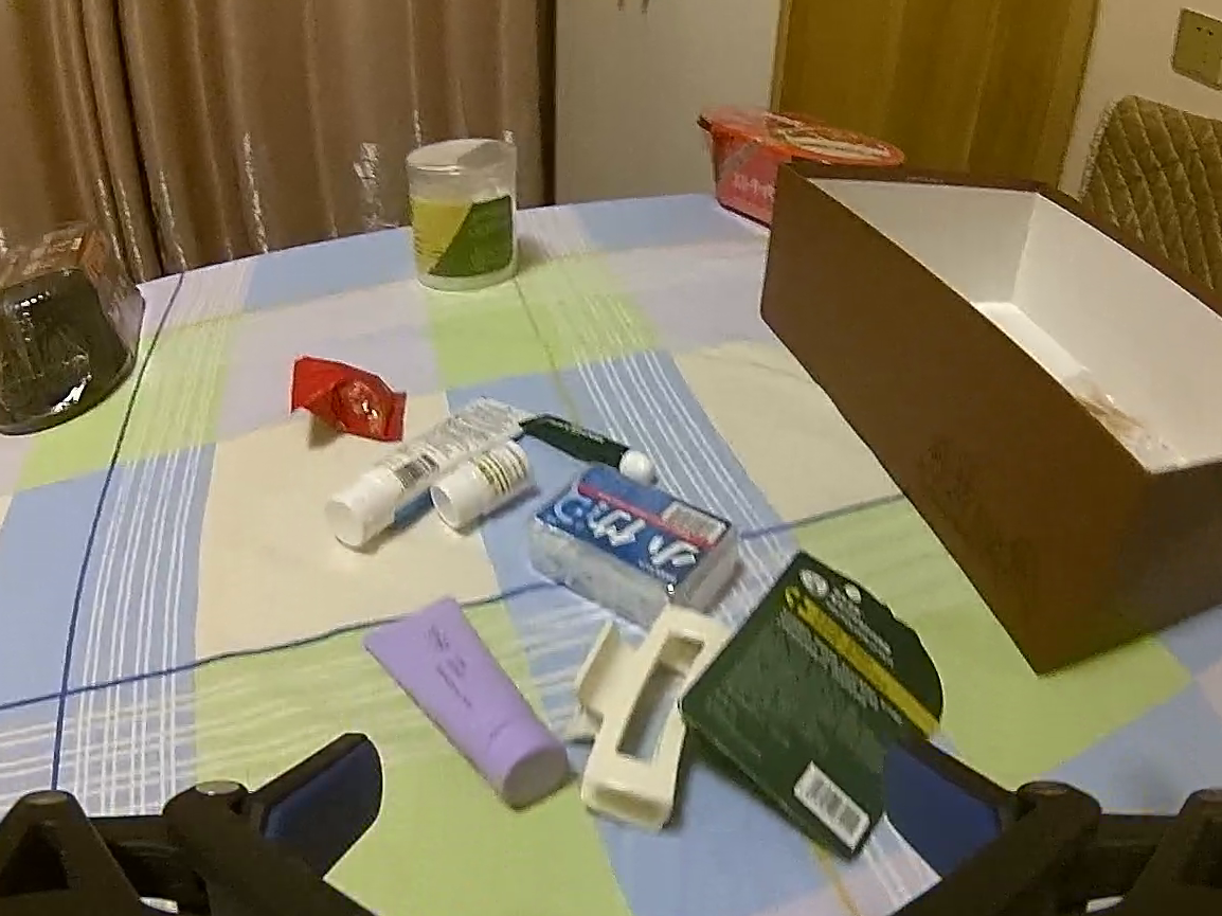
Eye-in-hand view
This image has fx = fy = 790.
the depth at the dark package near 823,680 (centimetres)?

28.9

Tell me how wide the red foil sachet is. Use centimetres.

3.6

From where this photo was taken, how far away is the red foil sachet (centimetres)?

41.0

